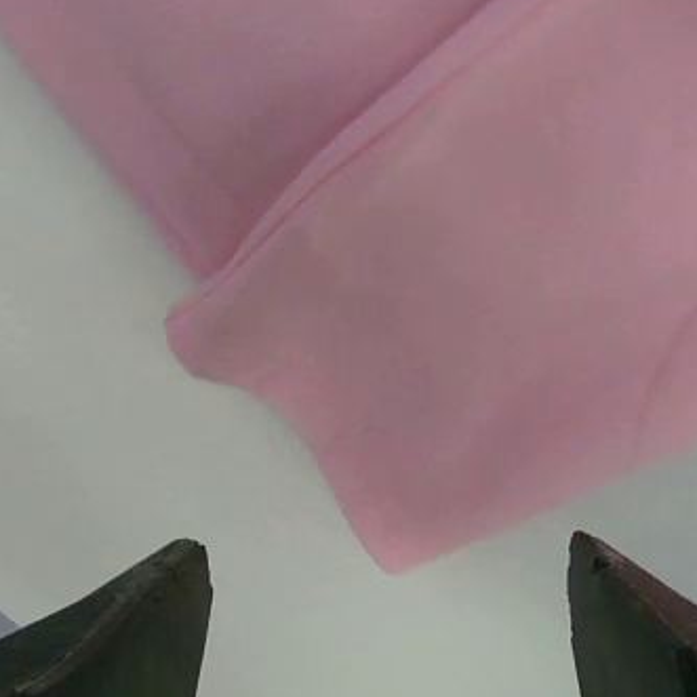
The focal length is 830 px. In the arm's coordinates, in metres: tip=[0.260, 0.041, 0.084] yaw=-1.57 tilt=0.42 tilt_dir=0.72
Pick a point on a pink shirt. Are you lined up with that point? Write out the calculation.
Pink shirt: pixel (643, 264)
Spot straight below the gripper: (467, 386)
Error right in the image: about 0.037 m
Error up in the image: about 0.035 m
Image right, in the arm's axes = (cos(yaw), sin(yaw)) = (cos(-1.57), sin(-1.57)) = (0.001, -1.000)
Image up, in the arm's axes = (-sin(yaw), cos(yaw)) = (1.000, 0.001)
Move = error right * image right + error up * image up = 0.037 * (0.001, -1.000) + 0.035 * (1.000, 0.001) = (0.035, -0.037) m
Goal = tip + move = (0.260, 0.041) + (0.035, -0.037) = (0.295, 0.004) m
Distance to move = sqrt(0.035^2 + (-0.037)^2) = 0.051 m
Lined up (within 0.02 m)? 0.051 >= 0.02, so no
